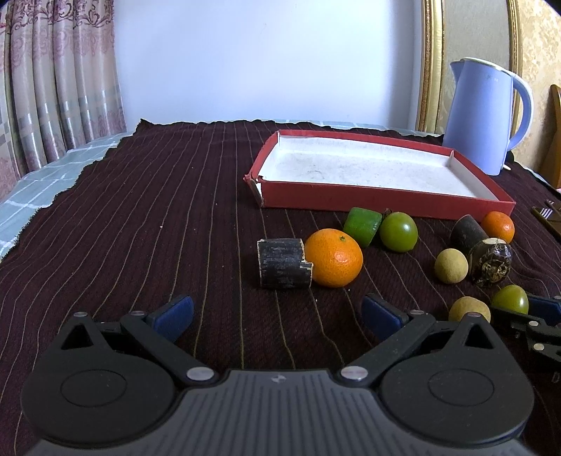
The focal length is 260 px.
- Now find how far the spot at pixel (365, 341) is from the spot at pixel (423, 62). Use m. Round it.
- about 0.85 metres
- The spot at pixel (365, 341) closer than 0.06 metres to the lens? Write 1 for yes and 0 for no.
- 0
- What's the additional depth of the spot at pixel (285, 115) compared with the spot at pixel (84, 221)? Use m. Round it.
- about 0.64 metres
